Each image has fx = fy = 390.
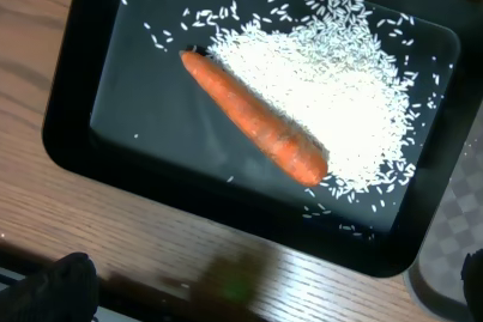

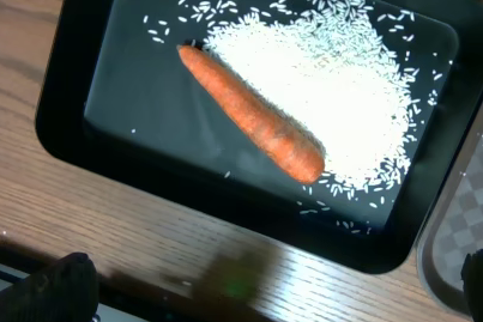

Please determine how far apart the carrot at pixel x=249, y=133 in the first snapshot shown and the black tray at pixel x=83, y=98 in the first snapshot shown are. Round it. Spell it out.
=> thirteen centimetres
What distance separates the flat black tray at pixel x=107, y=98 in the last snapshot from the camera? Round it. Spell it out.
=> thirty centimetres
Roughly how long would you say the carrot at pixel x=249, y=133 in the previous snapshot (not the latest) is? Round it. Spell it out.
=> thirteen centimetres
